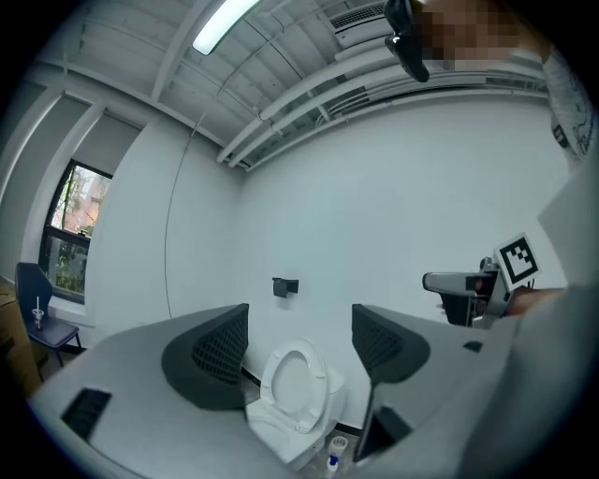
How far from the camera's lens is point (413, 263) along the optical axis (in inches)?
24.38

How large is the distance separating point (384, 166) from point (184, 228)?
78.31 inches

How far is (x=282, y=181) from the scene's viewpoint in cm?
146.0

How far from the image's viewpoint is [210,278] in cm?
149.1

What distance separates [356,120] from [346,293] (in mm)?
1525

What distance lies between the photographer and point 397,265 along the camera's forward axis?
0.67 metres

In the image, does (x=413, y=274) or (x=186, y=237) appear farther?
(x=186, y=237)

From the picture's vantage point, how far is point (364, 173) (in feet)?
3.01

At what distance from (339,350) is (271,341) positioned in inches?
22.96

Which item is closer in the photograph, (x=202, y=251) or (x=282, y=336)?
(x=282, y=336)

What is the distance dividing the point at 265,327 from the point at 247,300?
34.7 centimetres

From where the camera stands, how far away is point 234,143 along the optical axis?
142.4 centimetres

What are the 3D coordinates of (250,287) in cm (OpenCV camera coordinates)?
(-50.9, 50.3, 130.9)

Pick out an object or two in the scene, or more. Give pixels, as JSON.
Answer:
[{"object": "white oval toilet seat", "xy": [292, 382]}]

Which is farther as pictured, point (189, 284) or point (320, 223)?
point (189, 284)

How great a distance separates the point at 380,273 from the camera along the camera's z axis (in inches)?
27.86

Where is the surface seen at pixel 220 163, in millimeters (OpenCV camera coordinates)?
(-1173, -1067, 1740)

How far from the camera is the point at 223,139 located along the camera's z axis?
1.56 meters
